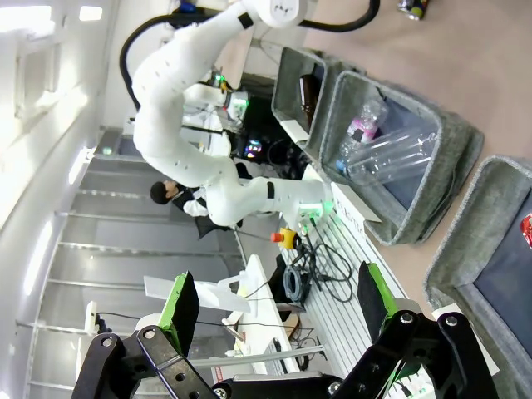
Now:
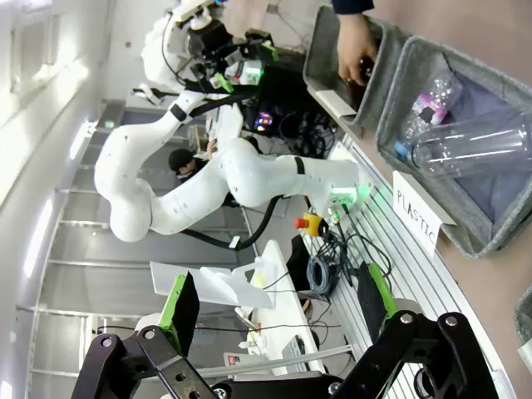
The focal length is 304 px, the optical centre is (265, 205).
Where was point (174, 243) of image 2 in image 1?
[169, 267]
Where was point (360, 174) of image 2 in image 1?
[325, 191]
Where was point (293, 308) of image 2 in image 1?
[271, 315]
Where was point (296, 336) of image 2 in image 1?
[273, 339]
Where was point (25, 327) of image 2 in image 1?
[24, 342]
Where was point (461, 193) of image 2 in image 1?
[390, 197]
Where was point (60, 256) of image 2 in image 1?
[59, 276]
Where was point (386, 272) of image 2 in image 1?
[348, 276]
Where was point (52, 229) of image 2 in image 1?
[52, 249]
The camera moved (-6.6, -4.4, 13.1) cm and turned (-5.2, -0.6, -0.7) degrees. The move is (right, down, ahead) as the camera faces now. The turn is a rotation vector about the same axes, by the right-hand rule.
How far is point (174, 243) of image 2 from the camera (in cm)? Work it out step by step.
Same point in image 1: (169, 267)
Lens distortion: too large to triangulate
Estimated depth ≈ 353.8 cm
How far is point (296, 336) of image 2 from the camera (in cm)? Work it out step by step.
Same point in image 1: (273, 339)
Lens distortion: too large to triangulate
Estimated depth ≈ 93.1 cm
